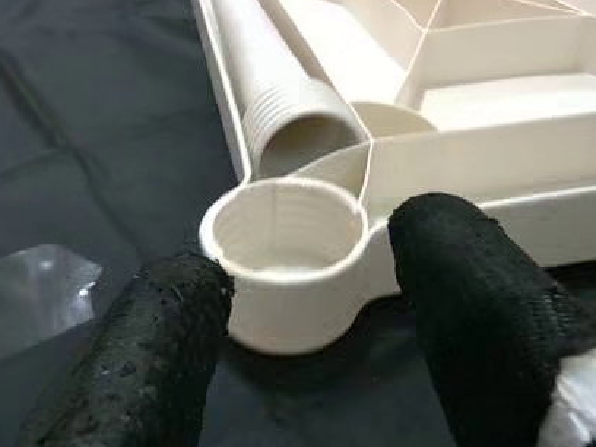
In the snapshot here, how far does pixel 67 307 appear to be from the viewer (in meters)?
0.21

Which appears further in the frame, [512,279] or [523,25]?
[523,25]

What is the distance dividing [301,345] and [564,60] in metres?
0.25

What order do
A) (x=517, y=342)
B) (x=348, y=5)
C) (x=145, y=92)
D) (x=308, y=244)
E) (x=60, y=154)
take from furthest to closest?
1. (x=348, y=5)
2. (x=145, y=92)
3. (x=60, y=154)
4. (x=308, y=244)
5. (x=517, y=342)

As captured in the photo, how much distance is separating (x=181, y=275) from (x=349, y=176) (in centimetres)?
13.3

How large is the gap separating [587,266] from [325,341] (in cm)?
10.1

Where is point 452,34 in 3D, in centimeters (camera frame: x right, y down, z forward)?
(8.2, -10.1, 31.8)

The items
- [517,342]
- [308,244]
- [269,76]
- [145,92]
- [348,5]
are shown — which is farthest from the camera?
[348,5]

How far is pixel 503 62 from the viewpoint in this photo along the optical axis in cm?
33.2

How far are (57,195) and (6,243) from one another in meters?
0.04

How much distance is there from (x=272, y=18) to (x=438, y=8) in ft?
0.34

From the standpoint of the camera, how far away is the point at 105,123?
0.31 m

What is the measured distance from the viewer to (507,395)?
0.219ft

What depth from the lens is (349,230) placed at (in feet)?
0.60

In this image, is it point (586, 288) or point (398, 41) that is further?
point (398, 41)

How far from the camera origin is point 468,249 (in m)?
0.08

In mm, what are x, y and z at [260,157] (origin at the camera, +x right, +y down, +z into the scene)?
(-13, -24, 211)

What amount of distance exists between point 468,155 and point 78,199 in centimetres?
16.4

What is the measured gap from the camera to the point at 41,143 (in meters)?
0.30

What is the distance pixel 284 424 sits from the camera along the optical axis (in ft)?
0.55

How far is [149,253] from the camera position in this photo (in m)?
0.23

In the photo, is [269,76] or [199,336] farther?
[269,76]

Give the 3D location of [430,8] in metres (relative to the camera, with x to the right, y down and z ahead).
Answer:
(0.084, -0.138, 0.381)
